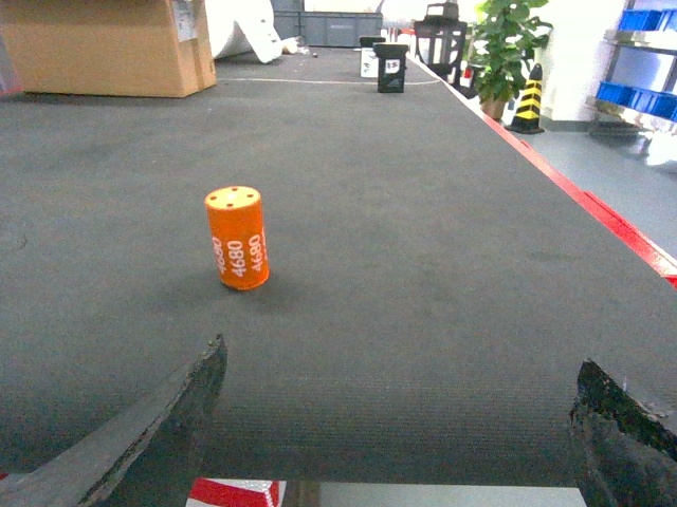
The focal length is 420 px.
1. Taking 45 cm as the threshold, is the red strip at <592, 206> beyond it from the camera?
Yes.
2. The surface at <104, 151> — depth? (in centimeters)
72.4 cm.
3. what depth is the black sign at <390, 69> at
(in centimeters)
122.2 cm.
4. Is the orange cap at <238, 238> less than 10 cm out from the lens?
No.
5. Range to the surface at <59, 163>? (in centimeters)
66.3 cm.
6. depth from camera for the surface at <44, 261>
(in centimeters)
40.7 cm.
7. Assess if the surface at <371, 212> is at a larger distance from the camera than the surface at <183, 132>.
No.
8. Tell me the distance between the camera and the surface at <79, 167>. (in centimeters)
65.0 cm.
